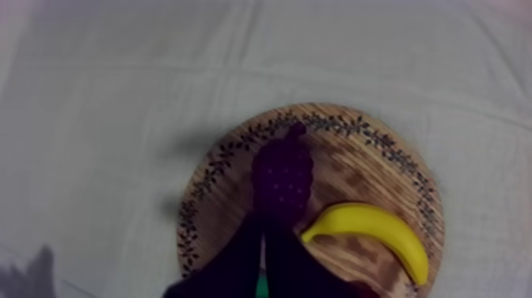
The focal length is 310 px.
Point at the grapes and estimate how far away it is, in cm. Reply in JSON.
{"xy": [283, 178], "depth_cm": 29.7}
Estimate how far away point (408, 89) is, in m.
0.35
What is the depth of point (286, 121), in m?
0.35
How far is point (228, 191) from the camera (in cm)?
34.0
